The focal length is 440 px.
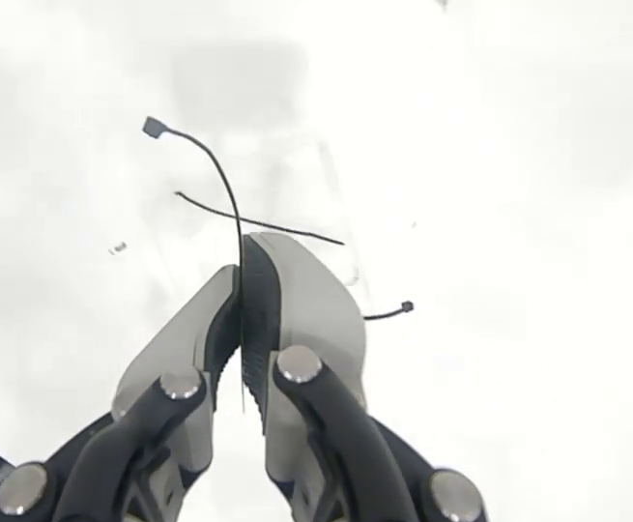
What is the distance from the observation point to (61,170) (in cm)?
21.9

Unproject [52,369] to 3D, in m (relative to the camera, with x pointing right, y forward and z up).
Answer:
(-0.178, 0.262, -0.074)

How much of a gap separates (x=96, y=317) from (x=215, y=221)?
10.1 centimetres

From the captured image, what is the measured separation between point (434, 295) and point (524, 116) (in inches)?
3.89

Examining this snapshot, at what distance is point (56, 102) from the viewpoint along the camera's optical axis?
207mm

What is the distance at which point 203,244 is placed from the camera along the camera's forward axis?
0.24 m

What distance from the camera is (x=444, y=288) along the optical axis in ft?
0.84

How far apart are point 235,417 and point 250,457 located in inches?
1.39

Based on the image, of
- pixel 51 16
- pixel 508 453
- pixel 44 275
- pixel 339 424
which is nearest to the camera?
pixel 339 424

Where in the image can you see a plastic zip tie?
(220, 170)

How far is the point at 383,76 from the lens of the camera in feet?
0.71

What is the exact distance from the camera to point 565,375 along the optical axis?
27.9 cm

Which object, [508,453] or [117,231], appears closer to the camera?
[117,231]

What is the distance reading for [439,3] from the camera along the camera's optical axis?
207mm

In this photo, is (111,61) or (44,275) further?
(44,275)

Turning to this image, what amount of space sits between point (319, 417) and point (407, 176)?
0.18 metres

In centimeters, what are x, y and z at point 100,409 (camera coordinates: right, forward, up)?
(-15.0, 27.4, -10.3)

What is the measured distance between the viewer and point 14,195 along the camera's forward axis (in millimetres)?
222
